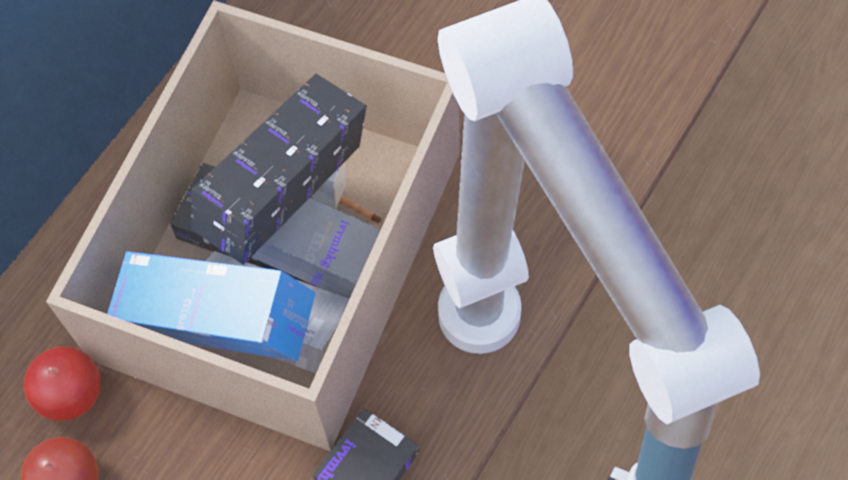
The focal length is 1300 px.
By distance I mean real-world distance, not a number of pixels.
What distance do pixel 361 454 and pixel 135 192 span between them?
1.243 feet

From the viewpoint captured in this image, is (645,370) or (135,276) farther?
(135,276)

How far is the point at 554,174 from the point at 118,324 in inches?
21.78

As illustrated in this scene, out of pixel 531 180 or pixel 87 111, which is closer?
pixel 531 180

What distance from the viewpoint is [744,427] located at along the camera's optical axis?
6.754 ft

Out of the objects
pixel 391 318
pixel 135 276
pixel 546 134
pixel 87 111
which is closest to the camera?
pixel 546 134

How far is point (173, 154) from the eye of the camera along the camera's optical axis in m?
1.495

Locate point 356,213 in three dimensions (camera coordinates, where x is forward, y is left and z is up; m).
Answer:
(1.550, 0.081, 0.032)

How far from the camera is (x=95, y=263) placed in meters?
1.388

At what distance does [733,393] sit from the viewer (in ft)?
3.358

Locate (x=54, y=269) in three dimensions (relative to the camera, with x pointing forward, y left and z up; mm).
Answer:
(1533, 436, -35)

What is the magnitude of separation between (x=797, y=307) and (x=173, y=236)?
1101mm

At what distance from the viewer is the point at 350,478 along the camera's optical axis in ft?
4.542

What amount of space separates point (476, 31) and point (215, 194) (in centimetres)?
46.9

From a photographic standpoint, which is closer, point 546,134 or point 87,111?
point 546,134

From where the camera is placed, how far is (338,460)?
1.394 metres

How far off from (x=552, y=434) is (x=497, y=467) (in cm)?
10.3

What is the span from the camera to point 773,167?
2.260 metres

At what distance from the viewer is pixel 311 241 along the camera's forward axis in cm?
142.1

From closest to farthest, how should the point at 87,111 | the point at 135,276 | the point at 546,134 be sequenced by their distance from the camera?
the point at 546,134
the point at 135,276
the point at 87,111

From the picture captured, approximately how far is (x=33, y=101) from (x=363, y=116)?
68.4 cm

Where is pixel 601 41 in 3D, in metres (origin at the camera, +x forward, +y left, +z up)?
(1.650, -0.226, 0.252)

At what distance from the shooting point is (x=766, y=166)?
226.2cm
